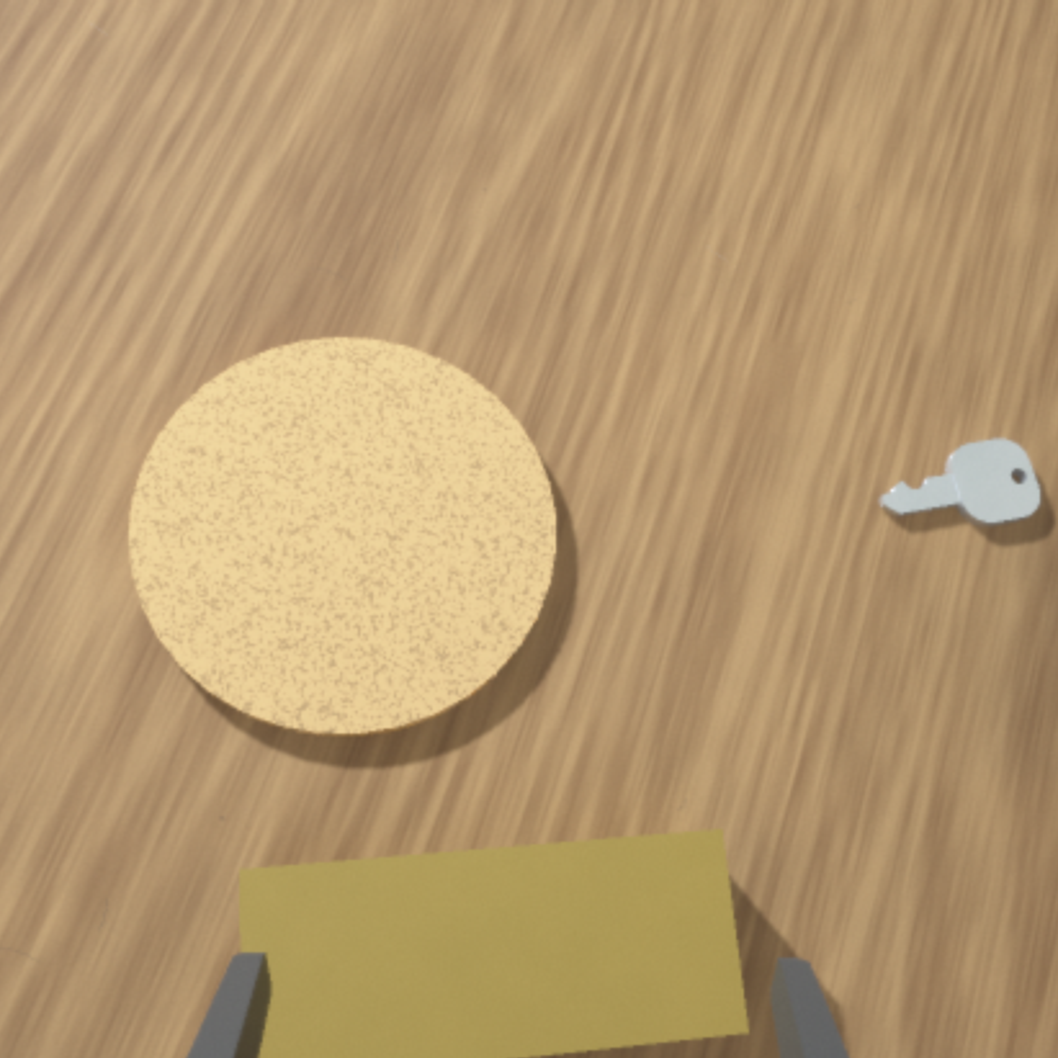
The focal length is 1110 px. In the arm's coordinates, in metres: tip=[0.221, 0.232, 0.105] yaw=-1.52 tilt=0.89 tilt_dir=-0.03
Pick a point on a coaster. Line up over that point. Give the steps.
Coaster: at (343, 536)
Going straight down, the gripper lands at: (484, 959)
Offset right in the picture ≈ -0.032 m
Offset up in the picture ≈ 0.087 m
Picture right, in the arm's axes = (cos(yaw), sin(yaw)) = (cos(-1.52), sin(-1.52)) = (0.051, -0.999)
Picture up, in the arm's axes = (-sin(yaw), cos(yaw)) = (0.999, 0.051)
Move = offset right * picture right + offset up * picture up = -0.032 * (0.051, -0.999) + 0.087 * (0.999, 0.051) = (0.085, 0.036) m
New position = tip + move = (0.221, 0.232) + (0.085, 0.036) = (0.306, 0.268) m
Length of the move = sqrt(0.085^2 + 0.036^2) = 0.092 m
Lined up before moving (within 0.02 m)? 0.092 >= 0.02, so no
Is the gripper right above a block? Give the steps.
Block: at (492, 953)
Going straight down, the gripper lands at: (484, 959)
Offset right in the picture ≈ 0.002 m
Offset up in the picture ≈ 0.001 m
Picture right, in the arm's axes = (cos(yaw), sin(yaw)) = (cos(-1.52), sin(-1.52)) = (0.051, -0.999)
Picture up, in the arm's axes = (-sin(yaw), cos(yaw)) = (0.999, 0.051)
Move = offset right * picture right + offset up * picture up = 0.002 * (0.051, -0.999) + 0.001 * (0.999, 0.051) = (0.001, -0.002) m
New position = tip + move = (0.221, 0.232) + (0.001, -0.002) = (0.222, 0.230) m
Length of the move = sqrt(0.001^2 + (-0.002)^2) = 0.002 m
Lined up (within 0.02 m)? 0.002 < 0.02, so yes
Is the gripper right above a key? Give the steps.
Key: at (974, 485)
Going straight down, the gripper lands at: (484, 959)
Offset right in the picture ≈ 0.115 m
Offset up in the picture ≈ 0.107 m
Picture right, in the arm's axes = (cos(yaw), sin(yaw)) = (cos(-1.52), sin(-1.52)) = (0.051, -0.999)
Picture up, in the arm's axes = (-sin(yaw), cos(yaw)) = (0.999, 0.051)
Move = offset right * picture right + offset up * picture up = 0.115 * (0.051, -0.999) + 0.107 * (0.999, 0.051) = (0.113, -0.109) m
New position = tip + move = (0.221, 0.232) + (0.113, -0.109) = (0.334, 0.123) m
Length of the move = sqrt(0.113^2 + (-0.109)^2) = 0.157 m
Lined up (within 0.02 m)? 0.157 >= 0.02, so no
